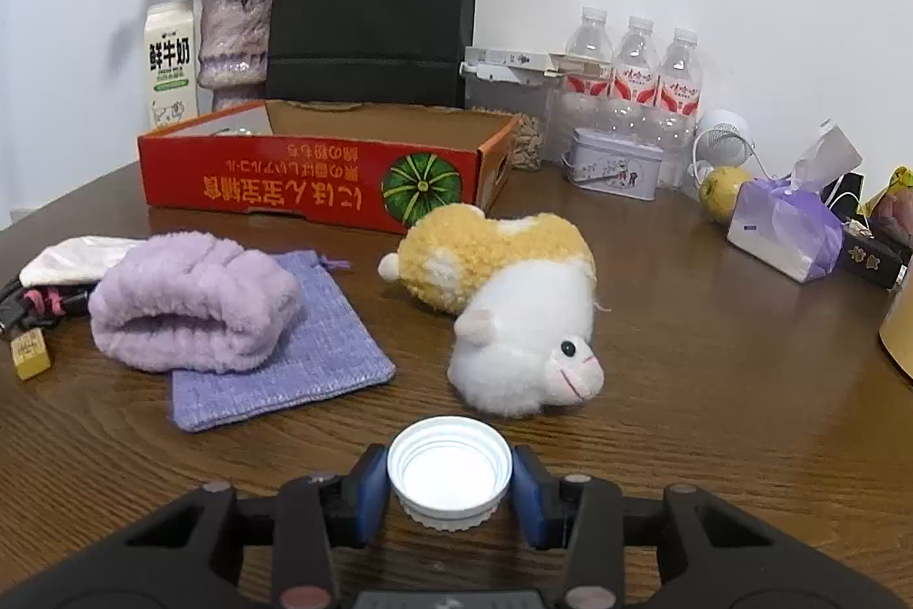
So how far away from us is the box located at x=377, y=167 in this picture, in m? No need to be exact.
0.33 m.

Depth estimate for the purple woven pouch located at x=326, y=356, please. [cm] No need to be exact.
22 cm.

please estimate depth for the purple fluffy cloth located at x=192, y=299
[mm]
182 mm.

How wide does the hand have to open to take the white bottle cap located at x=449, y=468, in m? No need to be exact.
0.03 m.

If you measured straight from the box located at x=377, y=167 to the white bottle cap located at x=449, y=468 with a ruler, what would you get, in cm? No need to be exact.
27 cm.

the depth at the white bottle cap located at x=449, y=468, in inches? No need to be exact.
5 in.

